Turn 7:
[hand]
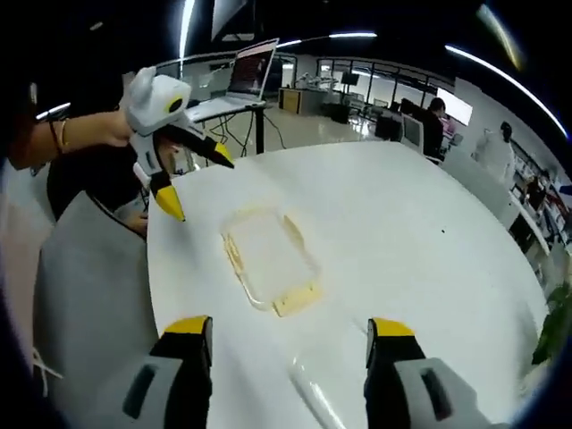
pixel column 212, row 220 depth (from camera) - 0.326m
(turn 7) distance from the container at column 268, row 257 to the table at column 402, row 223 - 0.295m
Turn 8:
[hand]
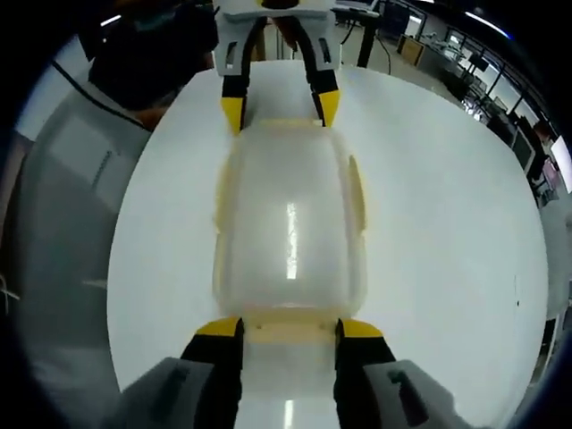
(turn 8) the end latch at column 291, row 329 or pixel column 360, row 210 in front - the end latch at column 291, row 329
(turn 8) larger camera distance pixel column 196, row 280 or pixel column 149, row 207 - pixel column 149, row 207
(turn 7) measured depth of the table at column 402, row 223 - 0.356m
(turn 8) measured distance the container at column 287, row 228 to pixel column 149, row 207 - 0.141m
